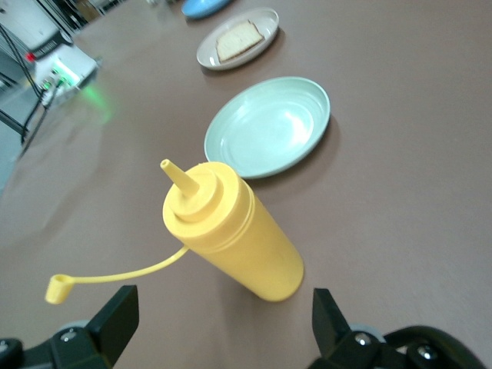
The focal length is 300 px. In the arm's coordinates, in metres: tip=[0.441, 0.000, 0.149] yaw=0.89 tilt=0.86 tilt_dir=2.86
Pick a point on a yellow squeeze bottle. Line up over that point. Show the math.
Yellow squeeze bottle: pixel (234, 234)
Where the gripper would land: (305, 341)
Offset right in the image ≈ -0.001 m
Offset up in the image ≈ 0.041 m
Image right, in the arm's axes = (cos(yaw), sin(yaw)) = (cos(0.89), sin(0.89)) = (0.629, 0.777)
Image up, in the arm's axes = (-sin(yaw), cos(yaw)) = (-0.777, 0.629)
Move = offset right * image right + offset up * image up = -0.001 * (0.629, 0.777) + 0.041 * (-0.777, 0.629) = (-0.032, 0.025) m
New position = tip + move = (0.441, 0.000) + (-0.032, 0.025) = (0.409, 0.025) m
Length of the move = sqrt((-0.032)^2 + 0.025^2) = 0.041 m
Lined up already (within 0.02 m)? 0.041 >= 0.02, so no
